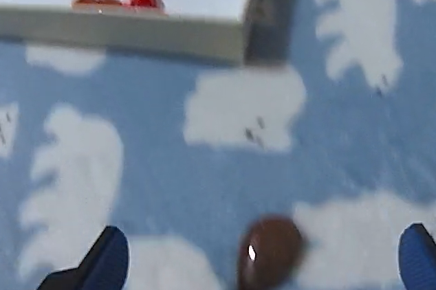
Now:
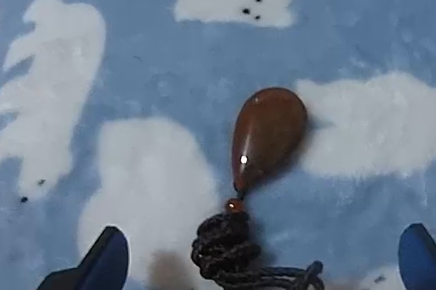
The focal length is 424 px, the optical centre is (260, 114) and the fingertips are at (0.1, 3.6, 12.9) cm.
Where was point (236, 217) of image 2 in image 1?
out of view
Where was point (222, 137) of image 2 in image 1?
[229, 258]
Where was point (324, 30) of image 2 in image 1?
[319, 153]
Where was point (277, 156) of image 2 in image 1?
[275, 273]
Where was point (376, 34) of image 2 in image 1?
[367, 153]
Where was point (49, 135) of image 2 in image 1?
[77, 245]
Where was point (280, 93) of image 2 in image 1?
[278, 219]
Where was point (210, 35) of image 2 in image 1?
[219, 160]
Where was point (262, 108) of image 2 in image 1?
[262, 234]
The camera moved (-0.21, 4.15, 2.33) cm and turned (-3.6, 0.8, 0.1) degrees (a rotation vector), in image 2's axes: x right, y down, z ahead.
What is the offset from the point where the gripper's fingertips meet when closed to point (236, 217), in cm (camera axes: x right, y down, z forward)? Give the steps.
Match in image 1: out of view, so can't triangulate
Estimated depth ≈ 13.5 cm
Right of the camera = (x − centre x) × depth ÷ focal length = (236 − 260) × 13.5 ÷ 424 = -0.8 cm
Down from the camera = (y − centre y) × depth ÷ focal length = (217 − 114) × 13.5 ÷ 424 = 3.3 cm
From the fingertips = (right, down, depth) − fingertips = (-0.8, 3.3, 13.5) − (0.1, 3.6, 12.9) = (-0.9, -0.3, 0.6) cm
Between the fingers? maybe
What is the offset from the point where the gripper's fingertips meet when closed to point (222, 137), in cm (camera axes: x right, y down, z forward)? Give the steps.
Match in image 1: (229, 258)
Lens distortion: too large to triangulate
Estimated depth ≈ 15.4 cm
Right of the camera = (x − centre x) × depth ÷ focal length = (222 − 260) × 15.4 ÷ 424 = -1.4 cm
Down from the camera = (y − centre y) × depth ÷ focal length = (137 − 114) × 15.4 ÷ 424 = 0.8 cm
From the fingertips = (right, down, depth) − fingertips = (-1.4, 0.8, 15.4) − (0.1, 3.6, 12.9) = (-1.5, -2.8, 2.5) cm
Between the fingers? no
